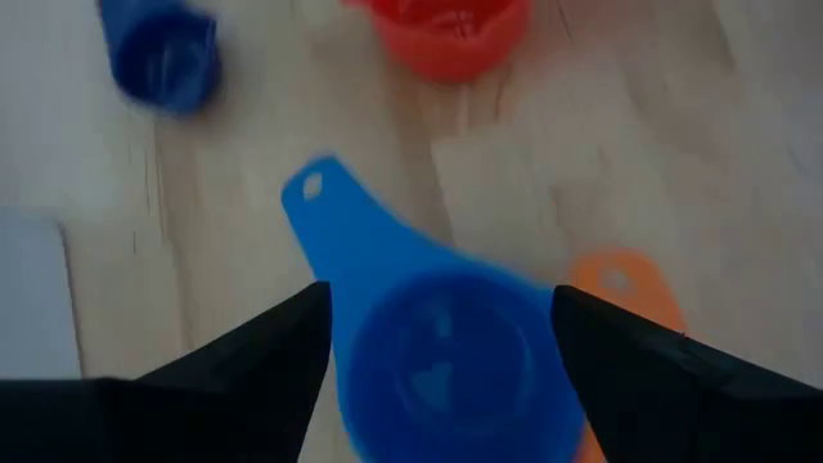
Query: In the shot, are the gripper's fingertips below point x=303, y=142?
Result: Yes.
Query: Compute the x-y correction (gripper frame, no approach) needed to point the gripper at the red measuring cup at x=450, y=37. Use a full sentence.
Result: Aligning the claw with the red measuring cup at x=450, y=37 in the gripper's own frame takes 0.3 centimetres right and 7.2 centimetres up.
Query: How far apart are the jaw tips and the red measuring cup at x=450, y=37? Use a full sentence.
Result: The gap between the jaw tips and the red measuring cup at x=450, y=37 is about 10.1 centimetres.
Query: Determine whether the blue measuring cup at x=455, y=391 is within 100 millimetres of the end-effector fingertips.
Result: yes
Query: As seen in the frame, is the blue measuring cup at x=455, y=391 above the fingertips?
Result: No.
